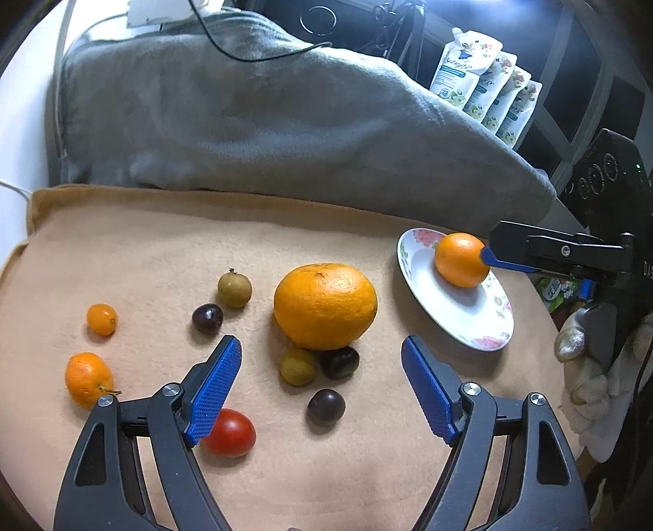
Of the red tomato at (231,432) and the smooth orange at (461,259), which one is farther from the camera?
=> The smooth orange
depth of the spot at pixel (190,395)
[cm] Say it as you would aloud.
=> Seven centimetres
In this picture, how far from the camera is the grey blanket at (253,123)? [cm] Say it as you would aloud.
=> Twenty centimetres
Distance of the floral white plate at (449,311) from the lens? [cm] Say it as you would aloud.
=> Twenty-five centimetres
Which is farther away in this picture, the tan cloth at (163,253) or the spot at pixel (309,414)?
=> The tan cloth at (163,253)
